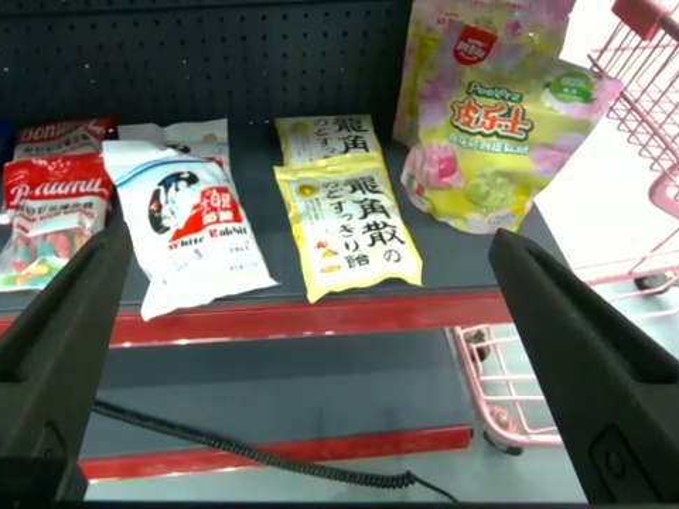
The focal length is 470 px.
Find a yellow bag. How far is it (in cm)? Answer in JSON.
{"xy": [351, 205], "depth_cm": 50.8}
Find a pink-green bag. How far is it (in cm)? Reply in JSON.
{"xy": [492, 115], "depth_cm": 43.8}
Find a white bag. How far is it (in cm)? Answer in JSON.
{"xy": [187, 212], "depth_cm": 46.7}
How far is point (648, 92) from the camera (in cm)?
46.6
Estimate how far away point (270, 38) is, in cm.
53.6
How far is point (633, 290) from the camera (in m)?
1.015
